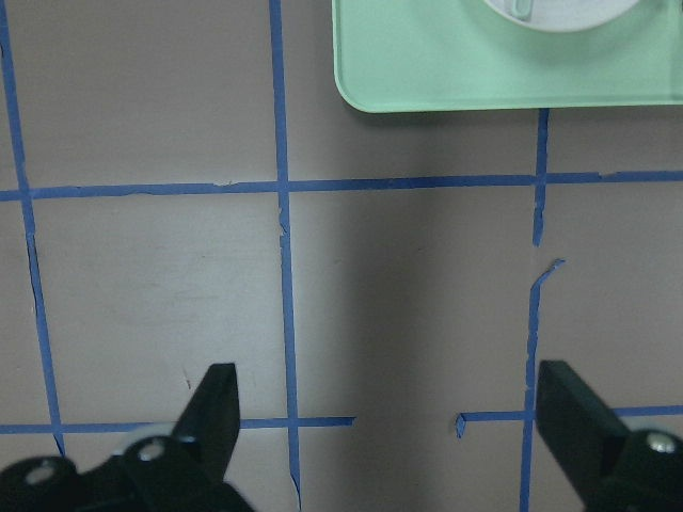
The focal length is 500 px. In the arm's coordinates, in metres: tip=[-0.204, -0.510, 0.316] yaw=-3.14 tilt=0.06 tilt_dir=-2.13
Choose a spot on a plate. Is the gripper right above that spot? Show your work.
Plate: pixel (584, 18)
Going straight down, the gripper lands at: (359, 242)
Error right in the image ≈ 0.202 m
Error up in the image ≈ 0.201 m
Image right, in the arm's axes = (cos(yaw), sin(yaw)) = (cos(-3.14), sin(-3.14)) = (-1.000, -0.002)
Image up, in the arm's axes = (-sin(yaw), cos(yaw)) = (0.002, -1.000)
Move = error right × image right + error up × image up = 0.202 × (-1.000, -0.002) + 0.201 × (0.002, -1.000) = (-0.202, -0.201) m
Goal = tip + move = (-0.204, -0.510) + (-0.202, -0.201) = (-0.406, -0.711) m
Length of the move = √((-0.202)² + (-0.201)²) = 0.285 m
Lined up (within 0.02 m)? 0.285 ≥ 0.02, so no
